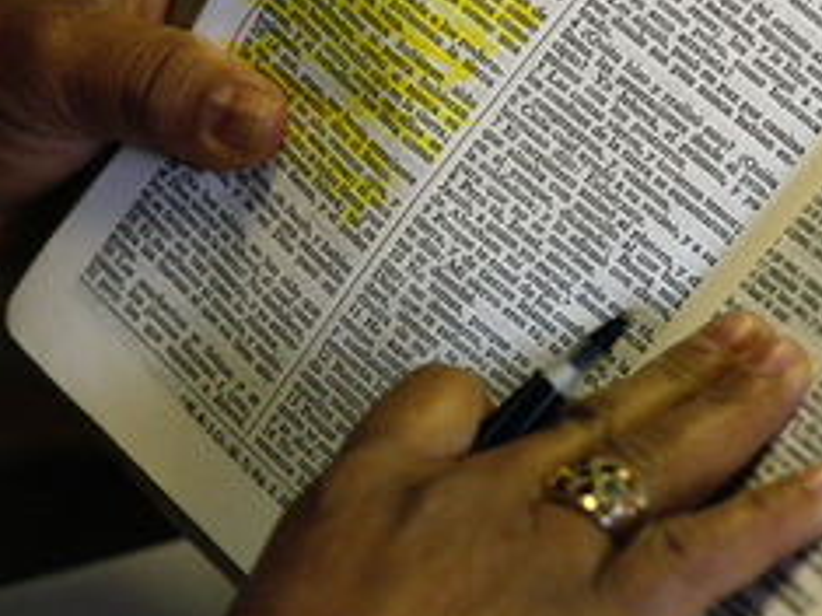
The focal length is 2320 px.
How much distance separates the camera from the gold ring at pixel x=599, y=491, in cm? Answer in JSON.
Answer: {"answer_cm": 46.7}
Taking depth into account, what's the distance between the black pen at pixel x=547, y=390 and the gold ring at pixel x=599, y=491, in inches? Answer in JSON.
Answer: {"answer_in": 1.6}
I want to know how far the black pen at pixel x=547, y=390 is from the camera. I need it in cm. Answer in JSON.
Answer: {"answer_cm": 50.2}
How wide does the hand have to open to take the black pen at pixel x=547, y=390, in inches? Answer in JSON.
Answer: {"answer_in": 0.4}
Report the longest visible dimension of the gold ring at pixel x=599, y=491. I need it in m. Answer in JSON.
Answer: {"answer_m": 0.020}
